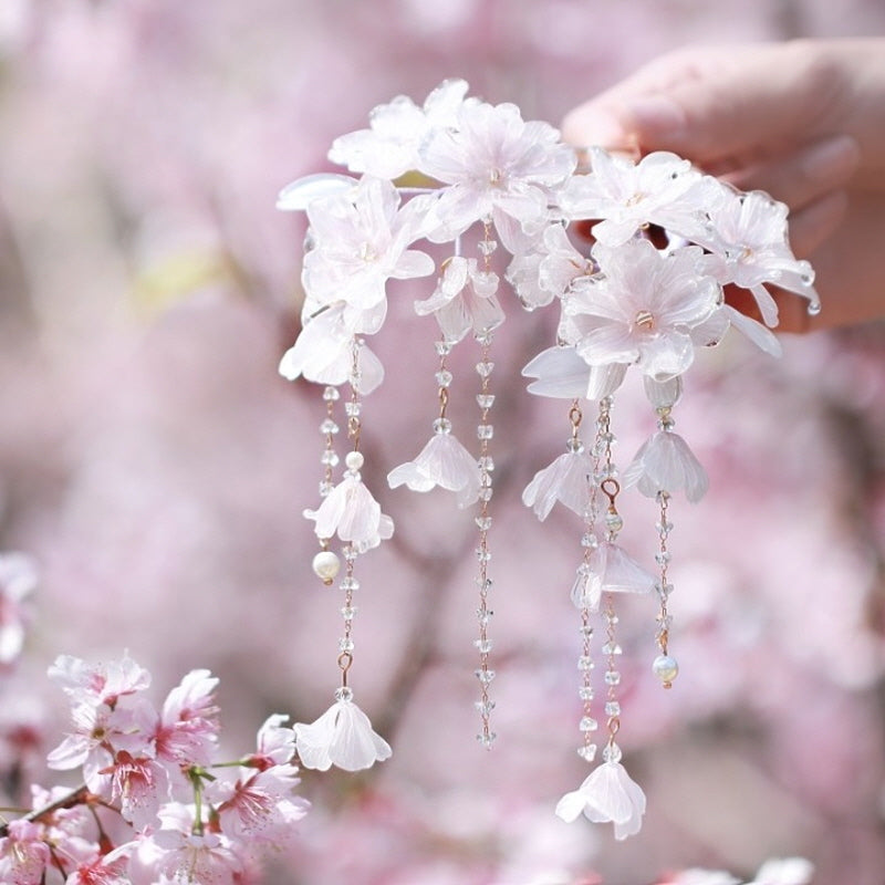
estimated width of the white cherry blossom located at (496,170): 1.2 inches
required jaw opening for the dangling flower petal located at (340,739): 0.7 inches
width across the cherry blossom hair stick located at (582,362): 4.3 inches
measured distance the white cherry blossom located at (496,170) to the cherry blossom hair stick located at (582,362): 1.7 inches
